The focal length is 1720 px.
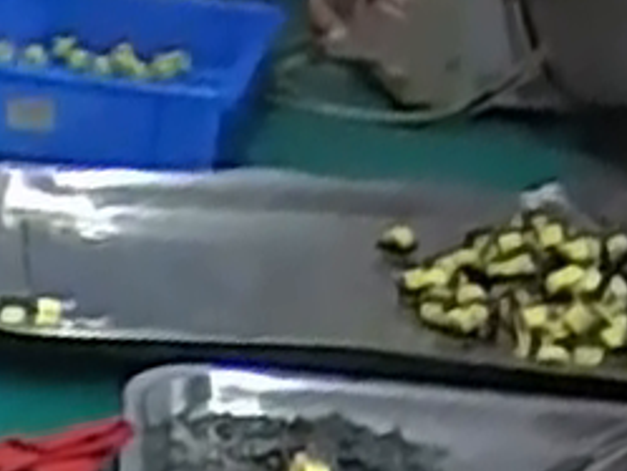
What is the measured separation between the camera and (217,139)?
1073 mm

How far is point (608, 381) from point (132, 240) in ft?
1.00

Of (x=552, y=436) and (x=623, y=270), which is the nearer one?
(x=552, y=436)

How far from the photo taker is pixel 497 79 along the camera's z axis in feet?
4.11

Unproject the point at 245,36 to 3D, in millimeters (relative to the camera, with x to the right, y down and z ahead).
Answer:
(-47, -139, 1210)

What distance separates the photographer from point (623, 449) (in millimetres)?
757

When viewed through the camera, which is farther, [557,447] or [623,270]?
[623,270]

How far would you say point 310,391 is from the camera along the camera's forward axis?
760 mm

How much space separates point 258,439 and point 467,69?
573 mm

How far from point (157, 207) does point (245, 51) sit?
0.719 feet

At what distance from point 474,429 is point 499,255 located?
0.639 feet

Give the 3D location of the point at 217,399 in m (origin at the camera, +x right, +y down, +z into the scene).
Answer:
(-0.041, 0.070, 0.743)

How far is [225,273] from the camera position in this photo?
986mm

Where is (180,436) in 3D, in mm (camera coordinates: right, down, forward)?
(-56, 84, 721)

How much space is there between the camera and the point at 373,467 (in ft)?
2.35

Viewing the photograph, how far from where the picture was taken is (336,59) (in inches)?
53.22

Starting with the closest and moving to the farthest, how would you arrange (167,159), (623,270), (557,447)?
(557,447) → (623,270) → (167,159)

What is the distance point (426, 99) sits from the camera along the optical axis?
4.142 ft

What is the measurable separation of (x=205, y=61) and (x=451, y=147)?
19.4 centimetres

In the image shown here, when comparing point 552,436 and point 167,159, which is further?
point 167,159

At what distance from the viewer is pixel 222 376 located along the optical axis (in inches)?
29.67

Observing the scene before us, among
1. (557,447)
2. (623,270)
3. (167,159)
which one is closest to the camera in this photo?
(557,447)

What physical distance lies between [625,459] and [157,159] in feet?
1.38
